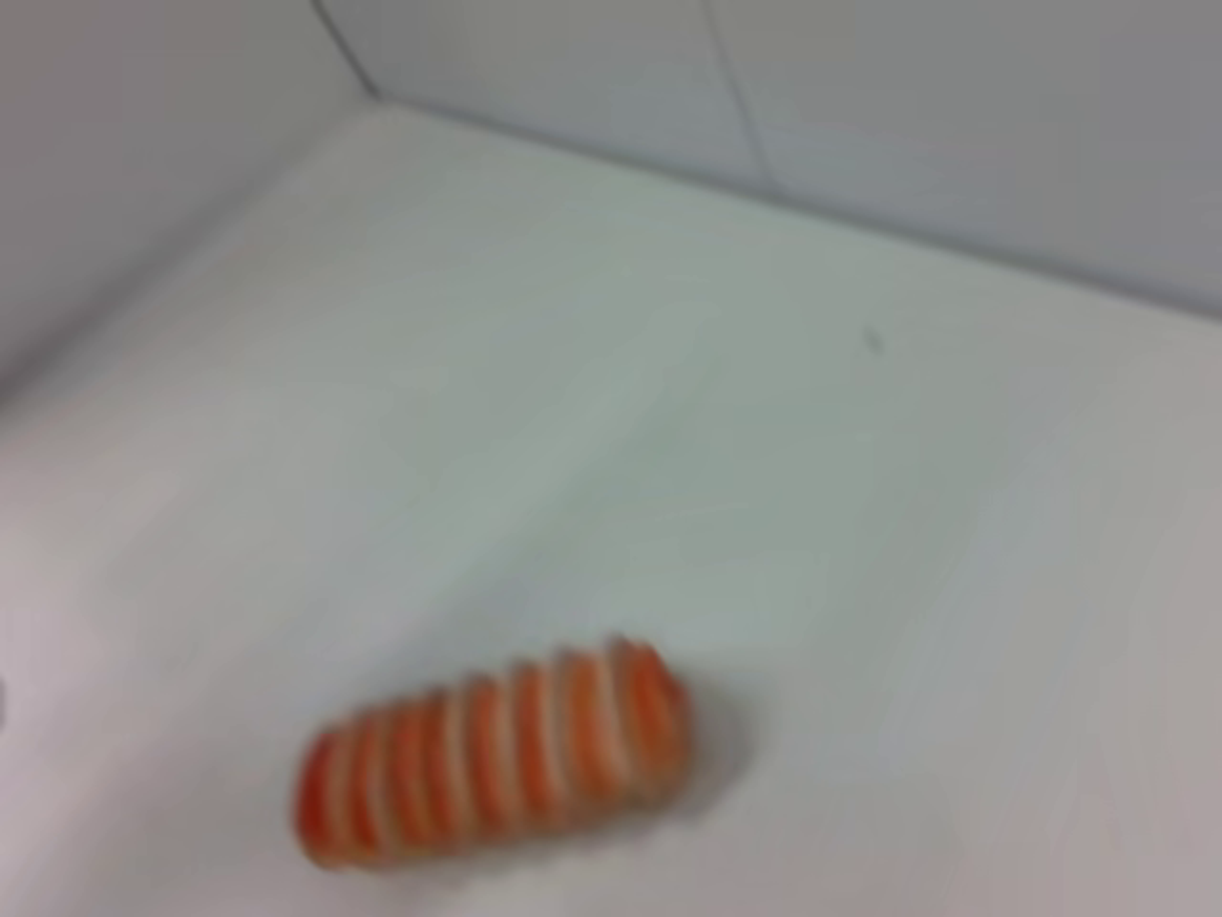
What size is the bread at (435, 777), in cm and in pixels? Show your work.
True size ≈ 13.1 cm
Edge pixels: (295, 816), (693, 708)
Size in pixels = √((693 - 295)² + (816 - 708)²) = 412 px
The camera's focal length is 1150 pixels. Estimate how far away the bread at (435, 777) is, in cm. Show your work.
Distance from the camera = focal length × true size / size in pixels = 1150 × 13.1 / 412 = 36.6 cm
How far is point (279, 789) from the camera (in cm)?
43.5
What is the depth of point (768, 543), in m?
0.416
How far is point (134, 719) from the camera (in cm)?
48.9
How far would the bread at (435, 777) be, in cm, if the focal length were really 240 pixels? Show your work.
Distance from the camera = focal length × true size / size in pixels = 240 × 13.1 / 412 = 7.6 cm
